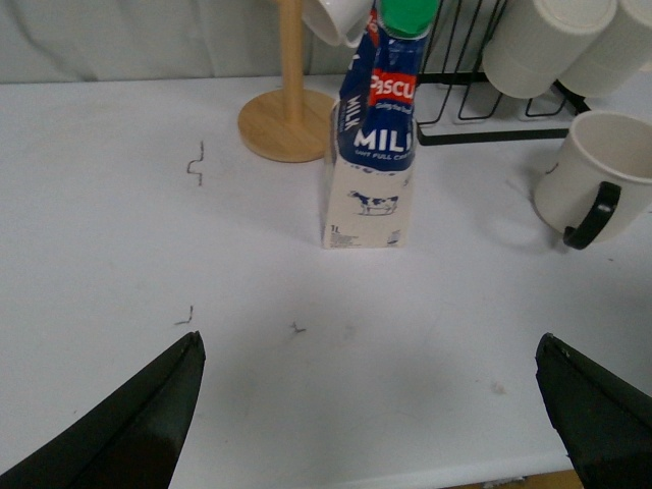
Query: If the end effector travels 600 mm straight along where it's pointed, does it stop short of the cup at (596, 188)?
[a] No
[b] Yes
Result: [a] No
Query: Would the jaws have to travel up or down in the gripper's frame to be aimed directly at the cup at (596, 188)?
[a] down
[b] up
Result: [a] down
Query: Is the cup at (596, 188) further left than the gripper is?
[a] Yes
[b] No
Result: [b] No
